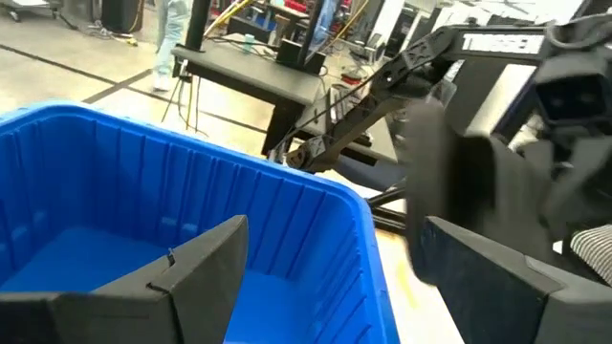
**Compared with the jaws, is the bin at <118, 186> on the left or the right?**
left

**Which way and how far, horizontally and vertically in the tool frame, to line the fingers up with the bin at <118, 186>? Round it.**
left by 29 centimetres / down by 11 centimetres

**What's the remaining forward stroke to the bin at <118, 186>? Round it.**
31 centimetres

